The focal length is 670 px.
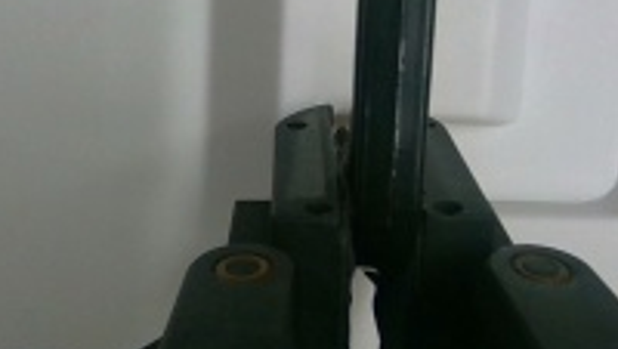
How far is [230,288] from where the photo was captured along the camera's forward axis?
72 millimetres

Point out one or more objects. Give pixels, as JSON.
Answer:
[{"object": "handle", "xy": [400, 4]}]

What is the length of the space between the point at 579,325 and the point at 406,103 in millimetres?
34

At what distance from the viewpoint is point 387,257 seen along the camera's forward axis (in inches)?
3.53

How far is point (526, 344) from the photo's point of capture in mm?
66

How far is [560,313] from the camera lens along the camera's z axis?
69 mm

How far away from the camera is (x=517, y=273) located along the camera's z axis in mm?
75

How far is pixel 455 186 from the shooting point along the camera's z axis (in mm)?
91

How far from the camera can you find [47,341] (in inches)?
6.69

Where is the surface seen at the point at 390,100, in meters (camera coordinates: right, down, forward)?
(0.010, -0.010, 0.086)

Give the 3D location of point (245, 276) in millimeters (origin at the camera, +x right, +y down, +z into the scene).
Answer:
(-7, 11, 75)

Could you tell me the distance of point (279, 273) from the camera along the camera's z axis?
0.07 m
